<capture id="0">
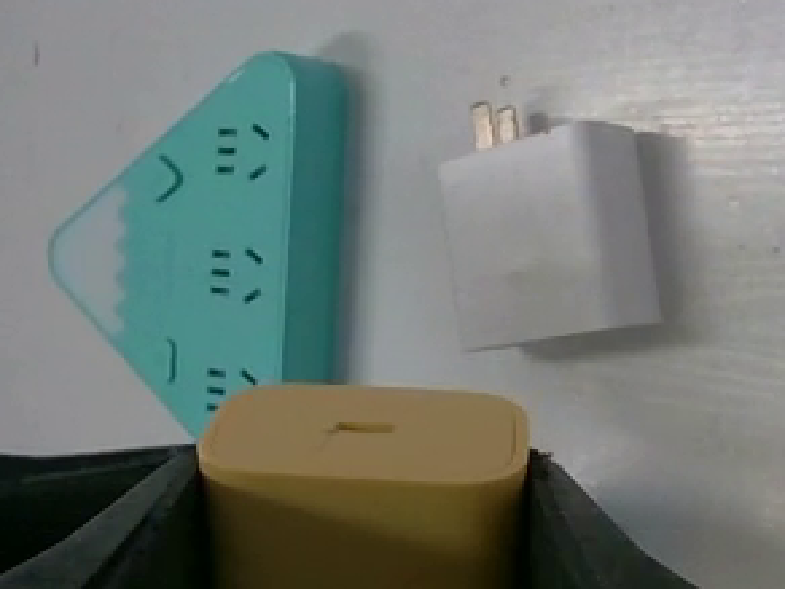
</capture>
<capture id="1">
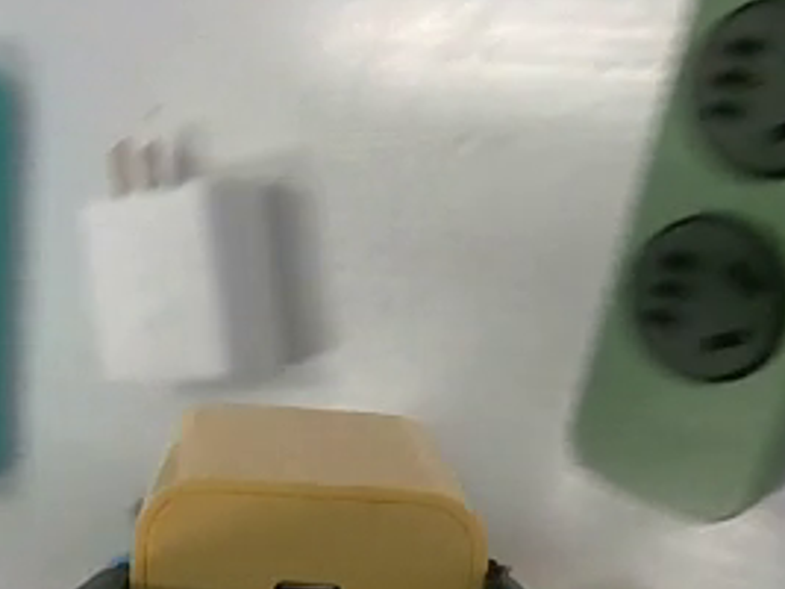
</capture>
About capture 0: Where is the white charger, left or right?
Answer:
right
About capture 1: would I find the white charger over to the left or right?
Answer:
left
